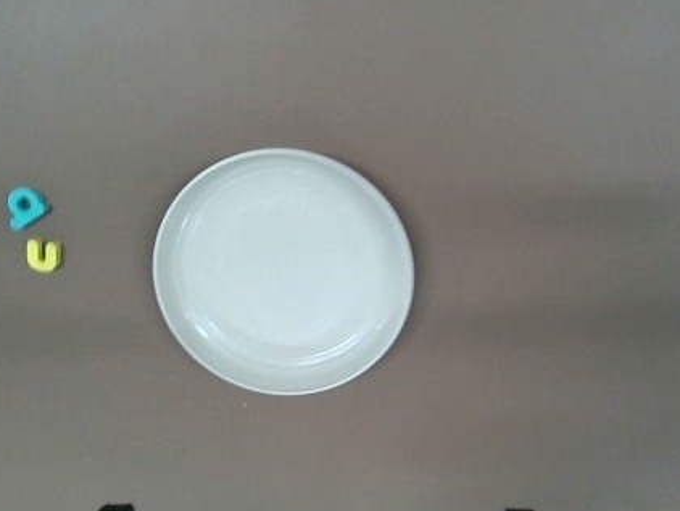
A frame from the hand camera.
1. point <126, 182> further than 40 cm from cam
(Y/N)
Y
2. How far does point <477, 120> lie from the point of view of this shot? Report lengths in centimeters.
46.6 cm
3. What distance separates point <629, 0> from the camera? Report lengths in centimeters.
43.8 cm
